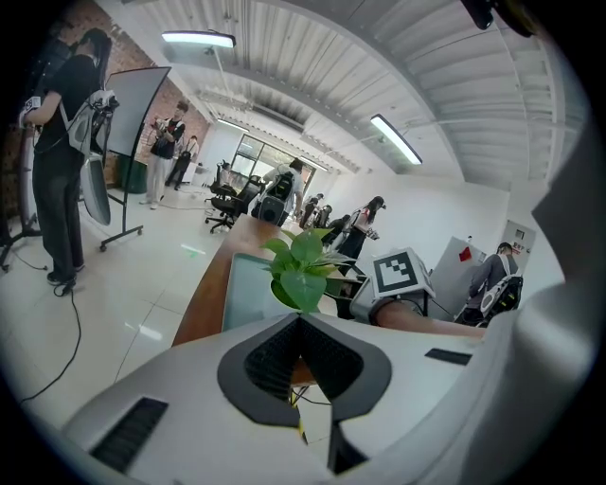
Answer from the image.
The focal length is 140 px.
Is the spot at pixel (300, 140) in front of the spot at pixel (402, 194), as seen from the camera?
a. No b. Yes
a
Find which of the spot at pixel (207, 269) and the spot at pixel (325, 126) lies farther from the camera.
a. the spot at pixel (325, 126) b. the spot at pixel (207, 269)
a
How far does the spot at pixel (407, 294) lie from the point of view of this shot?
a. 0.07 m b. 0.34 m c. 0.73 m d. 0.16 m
d
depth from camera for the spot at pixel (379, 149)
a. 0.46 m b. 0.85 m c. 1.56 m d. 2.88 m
d
